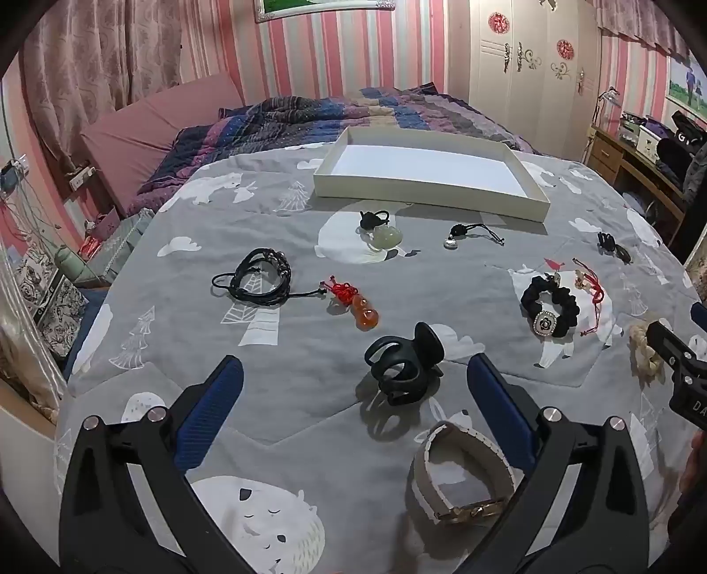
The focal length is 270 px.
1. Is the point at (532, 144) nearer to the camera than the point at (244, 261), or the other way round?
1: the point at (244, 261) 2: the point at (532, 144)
1
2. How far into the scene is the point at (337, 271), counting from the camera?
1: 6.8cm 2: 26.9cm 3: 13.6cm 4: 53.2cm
2
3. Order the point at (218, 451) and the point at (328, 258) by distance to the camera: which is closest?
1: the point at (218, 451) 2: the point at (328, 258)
1
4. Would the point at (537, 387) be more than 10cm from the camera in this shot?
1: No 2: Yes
2
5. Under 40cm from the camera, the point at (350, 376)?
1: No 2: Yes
2
